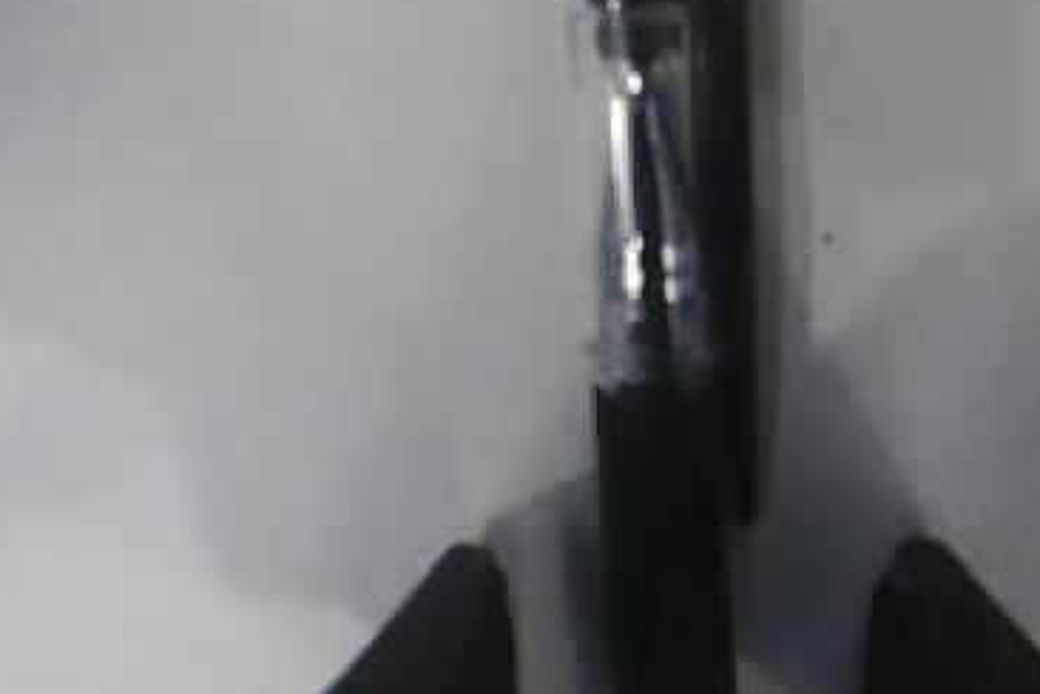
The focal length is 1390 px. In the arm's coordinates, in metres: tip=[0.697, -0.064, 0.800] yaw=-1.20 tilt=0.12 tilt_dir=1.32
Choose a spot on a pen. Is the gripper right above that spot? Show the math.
Pen: at (669, 519)
Spot straight below the gripper: (682, 581)
Gap right in the image ≈ 0.000 m
Gap up in the image ≈ 0.011 m
Image right, in the arm's axes = (cos(yaw), sin(yaw)) = (cos(-1.20), sin(-1.20)) = (0.362, -0.932)
Image up, in the arm's axes = (-sin(yaw), cos(yaw)) = (0.932, 0.362)
Move = gap right × image right + gap up × image up = 0.000 × (0.362, -0.932) + 0.011 × (0.932, 0.362) = (0.010, 0.004) m
Goal = tip + move = (0.697, -0.064) + (0.010, 0.004) = (0.707, -0.060) m
Length of the move = √(0.010² + 0.004²) = 0.011 m
Lined up (within 0.02 m)? 0.011 < 0.02, so yes
